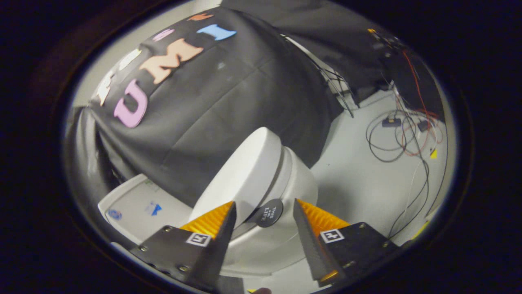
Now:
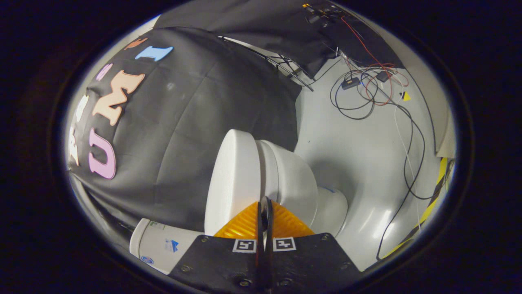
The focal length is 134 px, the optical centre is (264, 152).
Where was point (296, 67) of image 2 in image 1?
[346, 88]
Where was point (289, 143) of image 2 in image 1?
[309, 159]
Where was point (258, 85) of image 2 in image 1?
[305, 94]
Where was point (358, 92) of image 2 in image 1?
[394, 134]
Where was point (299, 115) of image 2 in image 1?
[332, 135]
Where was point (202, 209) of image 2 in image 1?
[200, 187]
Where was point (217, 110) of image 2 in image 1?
[257, 104]
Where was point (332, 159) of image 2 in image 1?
[339, 188]
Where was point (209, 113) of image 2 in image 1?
[248, 105]
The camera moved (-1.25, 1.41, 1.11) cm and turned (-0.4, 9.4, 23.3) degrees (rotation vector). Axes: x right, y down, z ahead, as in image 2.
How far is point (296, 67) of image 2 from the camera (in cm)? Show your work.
Same point in image 1: (346, 88)
Lens distortion: too large to triangulate
Depth ≈ 96.1 cm
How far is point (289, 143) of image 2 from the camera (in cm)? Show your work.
Same point in image 1: (309, 159)
Lens distortion: small
With the camera's turn undone = (309, 159) rotated by (0.4, -9.4, -23.3) degrees = (285, 144)
Shift in x = 285 − 289 = -4 px, too small to triangulate
Depth ≈ 82.5 cm
